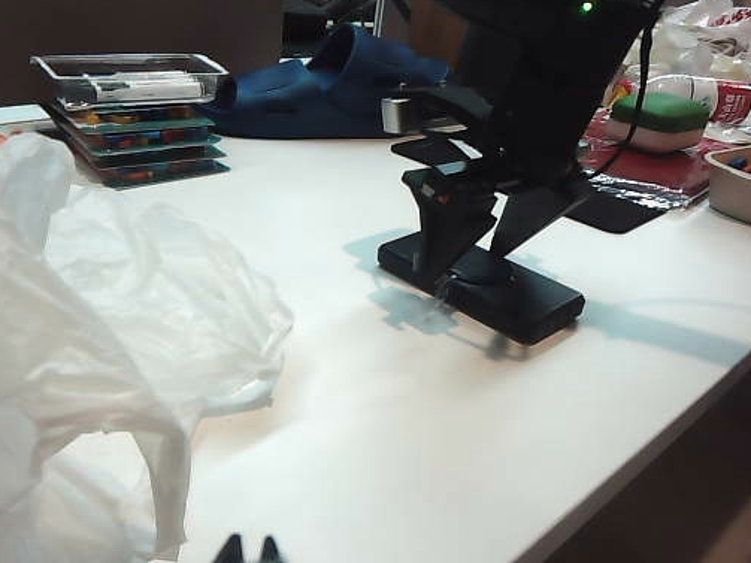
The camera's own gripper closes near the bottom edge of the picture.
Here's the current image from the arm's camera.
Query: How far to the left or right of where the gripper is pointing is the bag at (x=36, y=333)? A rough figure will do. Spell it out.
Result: left: seventy-five millimetres
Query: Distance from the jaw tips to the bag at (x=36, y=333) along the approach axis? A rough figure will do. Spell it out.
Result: one hundred six millimetres
